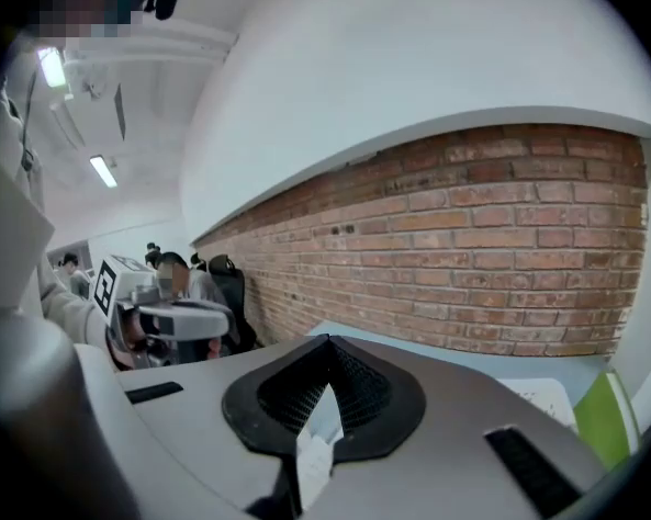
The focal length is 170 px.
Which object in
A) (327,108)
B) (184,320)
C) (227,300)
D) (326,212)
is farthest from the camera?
(227,300)

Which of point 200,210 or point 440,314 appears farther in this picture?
point 200,210

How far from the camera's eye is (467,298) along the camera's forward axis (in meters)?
0.408

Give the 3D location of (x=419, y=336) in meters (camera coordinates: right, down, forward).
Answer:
(0.351, 0.287, 0.539)

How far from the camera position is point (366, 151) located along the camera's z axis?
1.407 ft

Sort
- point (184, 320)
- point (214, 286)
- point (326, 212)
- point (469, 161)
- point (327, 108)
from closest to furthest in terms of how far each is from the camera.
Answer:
point (184, 320) → point (469, 161) → point (327, 108) → point (326, 212) → point (214, 286)

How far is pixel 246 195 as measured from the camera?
0.805 metres

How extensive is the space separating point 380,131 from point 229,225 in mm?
1538

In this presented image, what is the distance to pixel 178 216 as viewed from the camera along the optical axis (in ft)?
10.214

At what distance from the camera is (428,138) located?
361 mm

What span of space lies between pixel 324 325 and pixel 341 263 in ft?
1.121

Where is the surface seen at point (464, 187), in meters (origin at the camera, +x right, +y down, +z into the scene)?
(0.376, -0.196, 0.344)

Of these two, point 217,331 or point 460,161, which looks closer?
point 217,331

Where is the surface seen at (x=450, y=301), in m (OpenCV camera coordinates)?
(0.396, 0.133, 0.444)

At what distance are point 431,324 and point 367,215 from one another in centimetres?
44.8

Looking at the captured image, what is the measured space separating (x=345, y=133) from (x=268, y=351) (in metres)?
0.502

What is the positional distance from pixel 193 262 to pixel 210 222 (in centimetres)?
145.7

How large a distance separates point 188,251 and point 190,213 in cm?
180.4

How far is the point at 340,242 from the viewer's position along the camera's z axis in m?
0.670

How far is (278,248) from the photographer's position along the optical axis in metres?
0.980

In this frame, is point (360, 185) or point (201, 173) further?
point (201, 173)

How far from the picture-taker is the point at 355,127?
1.179 feet

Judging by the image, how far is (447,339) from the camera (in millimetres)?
471
